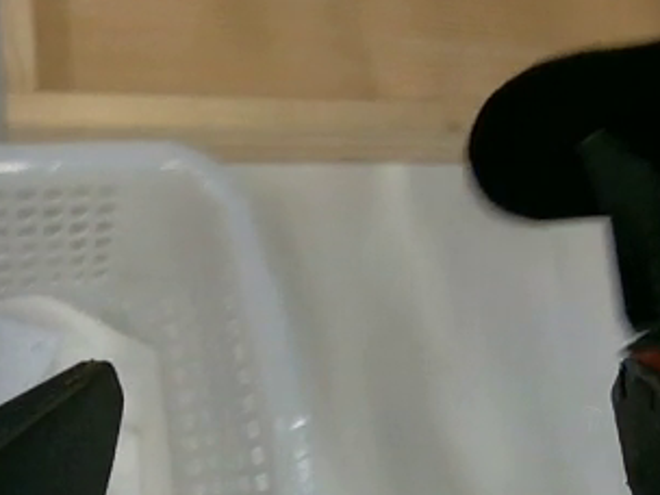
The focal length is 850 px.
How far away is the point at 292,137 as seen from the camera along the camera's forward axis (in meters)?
0.430

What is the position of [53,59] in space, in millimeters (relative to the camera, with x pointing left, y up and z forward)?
(139, 94, 431)

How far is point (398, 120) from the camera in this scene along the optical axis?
0.435 meters

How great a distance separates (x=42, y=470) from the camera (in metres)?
0.116

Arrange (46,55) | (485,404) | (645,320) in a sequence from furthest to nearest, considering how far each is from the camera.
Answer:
(485,404) > (46,55) > (645,320)

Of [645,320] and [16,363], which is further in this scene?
[16,363]

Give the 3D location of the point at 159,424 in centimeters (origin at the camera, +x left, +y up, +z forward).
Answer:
(7.8, -8.2, 39.1)

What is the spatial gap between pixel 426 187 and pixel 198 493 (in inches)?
8.57

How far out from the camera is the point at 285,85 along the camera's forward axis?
1.549 ft

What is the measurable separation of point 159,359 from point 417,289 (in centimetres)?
15.2

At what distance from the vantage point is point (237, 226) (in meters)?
0.336

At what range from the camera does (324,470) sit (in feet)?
1.403

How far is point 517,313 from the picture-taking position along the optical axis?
0.489m

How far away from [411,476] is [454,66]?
0.243 m

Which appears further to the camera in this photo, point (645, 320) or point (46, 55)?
point (46, 55)

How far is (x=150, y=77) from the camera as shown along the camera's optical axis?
0.447 meters

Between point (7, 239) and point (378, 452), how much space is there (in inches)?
8.35

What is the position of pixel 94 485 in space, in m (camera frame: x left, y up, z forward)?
(0.038, -0.039, 0.138)

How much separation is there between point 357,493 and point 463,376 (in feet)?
0.293

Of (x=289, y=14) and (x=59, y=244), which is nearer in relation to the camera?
(x=59, y=244)

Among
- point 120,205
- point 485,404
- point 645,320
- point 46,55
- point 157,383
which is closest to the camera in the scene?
point 645,320

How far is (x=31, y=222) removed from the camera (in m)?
0.343

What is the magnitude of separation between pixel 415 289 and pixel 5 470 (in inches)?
14.81
